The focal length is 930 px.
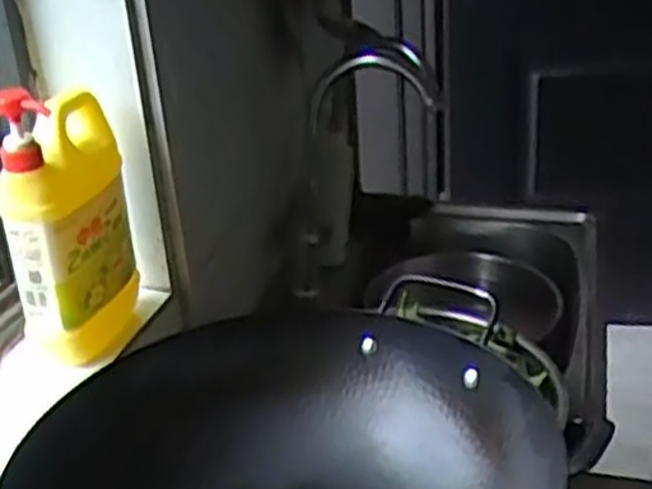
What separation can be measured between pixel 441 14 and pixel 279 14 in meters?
1.21

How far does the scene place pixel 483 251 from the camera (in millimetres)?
1378

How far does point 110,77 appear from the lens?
2.774ft

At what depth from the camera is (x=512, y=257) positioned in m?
1.37

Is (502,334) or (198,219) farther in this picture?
(198,219)

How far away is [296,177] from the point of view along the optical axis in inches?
46.77

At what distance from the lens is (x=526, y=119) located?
2.34 meters

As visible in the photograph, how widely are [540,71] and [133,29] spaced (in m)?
1.53

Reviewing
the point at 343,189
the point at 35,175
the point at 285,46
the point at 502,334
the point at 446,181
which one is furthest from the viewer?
the point at 446,181

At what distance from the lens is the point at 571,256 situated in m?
1.33

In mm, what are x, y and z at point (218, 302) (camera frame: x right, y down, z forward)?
(-141, 76, 1208)

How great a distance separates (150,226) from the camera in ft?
2.98

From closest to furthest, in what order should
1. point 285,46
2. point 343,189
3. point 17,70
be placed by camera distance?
point 17,70, point 285,46, point 343,189

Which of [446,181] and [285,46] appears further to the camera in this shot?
[446,181]

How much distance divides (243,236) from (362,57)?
280 millimetres

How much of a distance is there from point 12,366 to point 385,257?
2.051 ft

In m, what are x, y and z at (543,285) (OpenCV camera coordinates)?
(0.313, 0.060, 1.345)

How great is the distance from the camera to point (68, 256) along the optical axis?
2.544ft

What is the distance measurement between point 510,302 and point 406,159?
3.043ft

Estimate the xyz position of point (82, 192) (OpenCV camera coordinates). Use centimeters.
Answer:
(-20.6, -4.4, 78.0)

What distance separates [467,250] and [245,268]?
14.33 inches

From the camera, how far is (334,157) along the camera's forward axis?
3.999 feet

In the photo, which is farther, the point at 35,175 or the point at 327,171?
the point at 327,171
